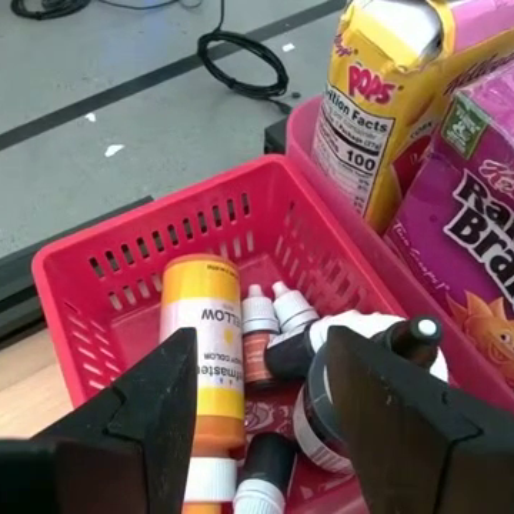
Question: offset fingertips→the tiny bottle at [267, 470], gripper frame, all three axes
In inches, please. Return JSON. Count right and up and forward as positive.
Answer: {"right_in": 0.3, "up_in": -2.5, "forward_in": 1.0}

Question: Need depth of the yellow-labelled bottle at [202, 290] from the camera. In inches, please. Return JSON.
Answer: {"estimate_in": 7.3}

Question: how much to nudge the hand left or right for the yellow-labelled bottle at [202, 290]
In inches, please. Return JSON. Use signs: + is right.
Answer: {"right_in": -0.6}

